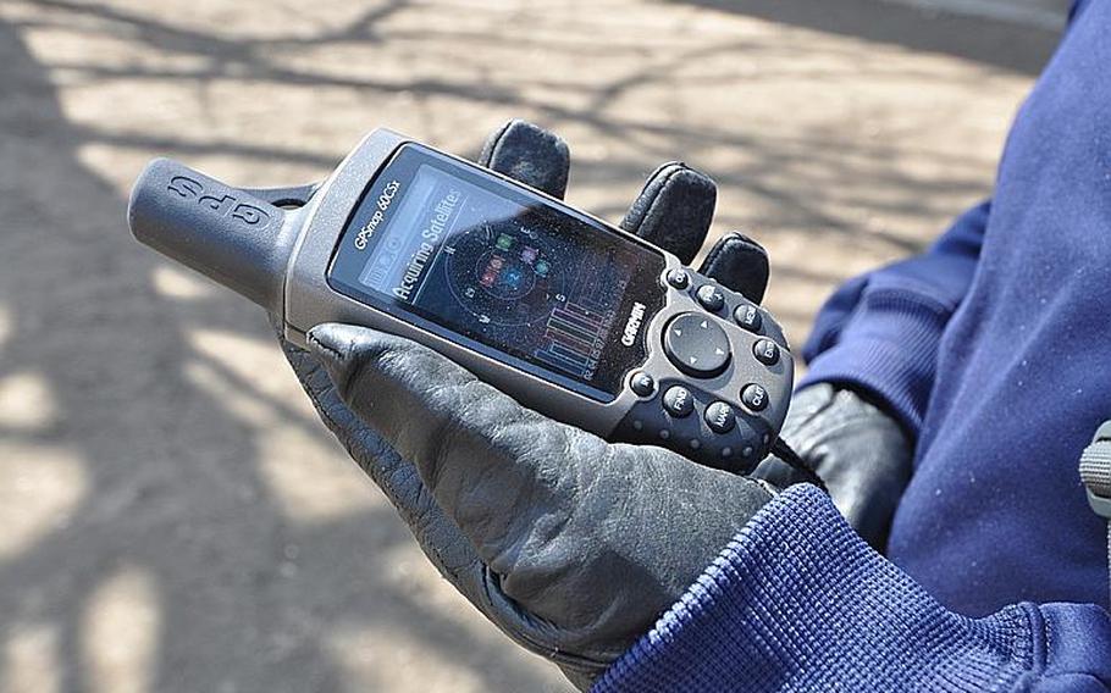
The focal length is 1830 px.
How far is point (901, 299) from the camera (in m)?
0.509
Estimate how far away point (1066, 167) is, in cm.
42.2
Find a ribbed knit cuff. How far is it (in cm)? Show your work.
Location: (888, 350)
Edges: (860, 387), (929, 298)
Span in pixels = √((929 - 860)² + (387 - 298)²) = 113 px
Actual span ≈ 3.1 cm
Distance from the camera = focal length · actual span / span in pixels = 1830 · 3.1 / 113 = 50.2 cm
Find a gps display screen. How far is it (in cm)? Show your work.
Location: (499, 271)
Edges: (355, 210), (644, 332)
Span in pixels = √((644 - 355)² + (332 - 210)²) = 314 px
Actual span ≈ 7.3 cm
Distance from the camera = focal length · actual span / span in pixels = 1830 · 7.3 / 314 = 42.5 cm
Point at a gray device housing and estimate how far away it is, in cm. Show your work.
Location: (309, 300)
Edges: (133, 193), (783, 417)
Span in pixels = √((783 - 133)² + (417 - 193)²) = 688 px
Actual span ≈ 15.4 cm
Distance from the camera = focal length · actual span / span in pixels = 1830 · 15.4 / 688 = 41.0 cm
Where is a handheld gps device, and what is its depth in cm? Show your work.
Location: (490, 290)
Edges: (143, 173), (788, 393)
Span in pixels = √((788 - 143)² + (393 - 173)²) = 681 px
Actual span ≈ 15.5 cm
Distance from the camera = focal length · actual span / span in pixels = 1830 · 15.5 / 681 = 41.7 cm
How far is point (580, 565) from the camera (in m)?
0.366
